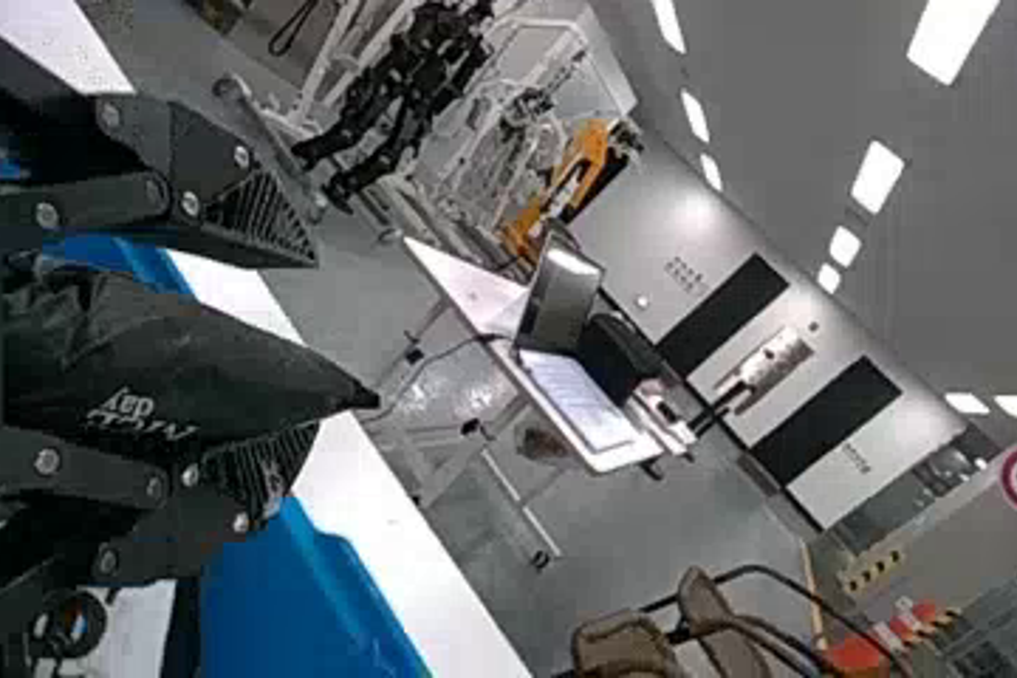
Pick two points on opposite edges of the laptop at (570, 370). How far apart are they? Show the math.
True size: about 37.6 cm
Endpoints: (546, 242), (585, 442)
Size in pixels = sqrt((585 - 546)^2 + (442 - 242)^2) = 204 px
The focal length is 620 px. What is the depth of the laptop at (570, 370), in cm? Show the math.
Depth = focal length * true size / size in pixels = 620 * 37.6 / 204 = 114.3 cm
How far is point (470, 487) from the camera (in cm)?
223.9
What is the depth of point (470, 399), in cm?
296.6
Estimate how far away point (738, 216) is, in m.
8.546
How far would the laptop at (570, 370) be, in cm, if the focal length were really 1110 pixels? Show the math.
Depth = focal length * true size / size in pixels = 1110 * 37.6 / 204 = 204.6 cm
